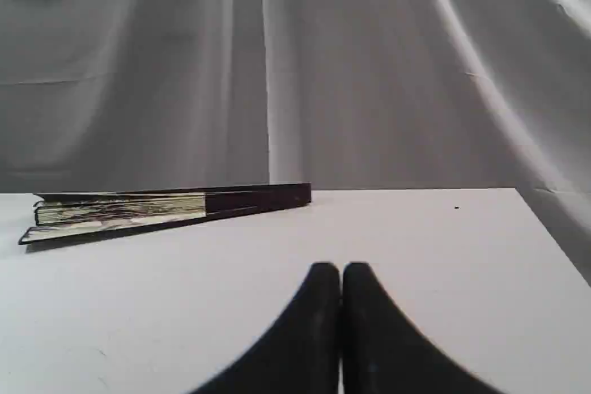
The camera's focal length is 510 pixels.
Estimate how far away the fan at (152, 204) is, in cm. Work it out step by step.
Real size: about 32.8 cm
Endpoints: (35, 218), (310, 186)
Size in pixels = sqrt((310 - 35)^2 + (218 - 186)^2) = 277 px
Depth = focal length * real size / size in pixels = 510 * 32.8 / 277 = 60.4 cm
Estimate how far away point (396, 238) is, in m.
0.577
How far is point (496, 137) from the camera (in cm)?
104.2
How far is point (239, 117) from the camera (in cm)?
104.1
